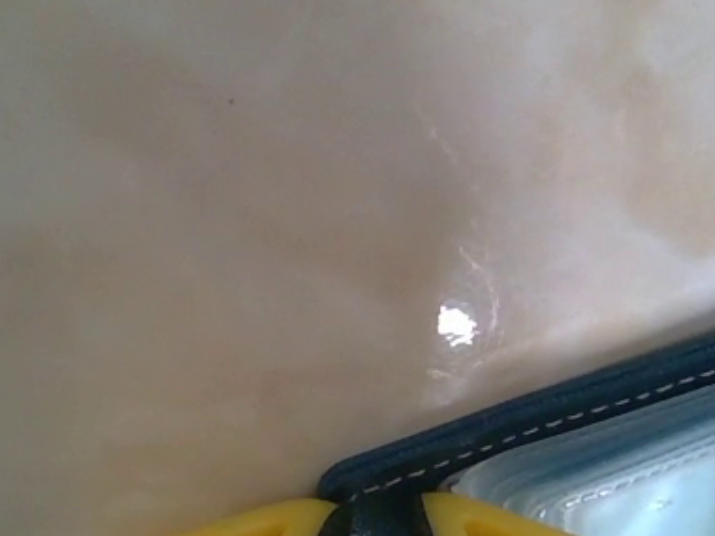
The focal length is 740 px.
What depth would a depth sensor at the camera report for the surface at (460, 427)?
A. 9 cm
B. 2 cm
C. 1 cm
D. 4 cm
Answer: A. 9 cm
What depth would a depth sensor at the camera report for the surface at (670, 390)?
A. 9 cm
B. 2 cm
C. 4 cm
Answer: A. 9 cm
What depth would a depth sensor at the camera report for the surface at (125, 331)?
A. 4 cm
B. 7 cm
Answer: B. 7 cm
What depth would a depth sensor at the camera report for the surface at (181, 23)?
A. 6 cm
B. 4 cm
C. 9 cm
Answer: A. 6 cm
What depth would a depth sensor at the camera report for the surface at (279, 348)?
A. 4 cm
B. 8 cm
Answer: B. 8 cm
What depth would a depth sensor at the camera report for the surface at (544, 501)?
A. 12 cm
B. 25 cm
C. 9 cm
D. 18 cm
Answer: C. 9 cm
